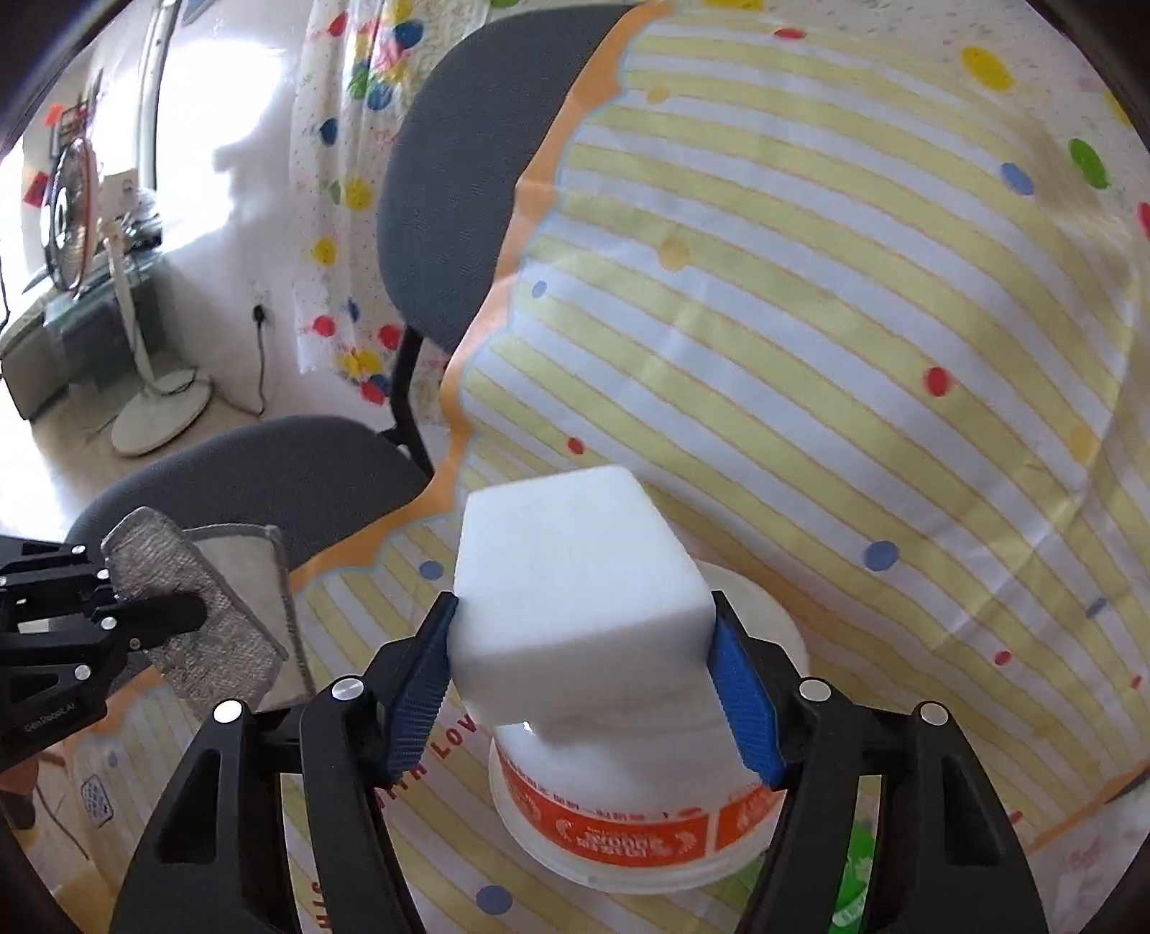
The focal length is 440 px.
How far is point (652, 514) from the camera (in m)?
0.142
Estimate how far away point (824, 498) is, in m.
0.148
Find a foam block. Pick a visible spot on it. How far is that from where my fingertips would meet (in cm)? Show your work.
Where the fingertips would meet: at (583, 612), depth ~ 12.9 cm
Foam block: at (584, 604), depth ~ 10.8 cm
Forward = object depth - fingertip depth = 10.8 - 12.9 = -2.1 cm
Right of the fingertips ~ 0.0 cm
Down from the fingertips ~ -0.8 cm
Straight-line distance = sqrt(forward**2 + right**2 + down**2) = sqrt((-2.1)**2 + 0.0**2 + (-0.8)**2) = 2.2 cm
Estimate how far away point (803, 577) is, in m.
0.167
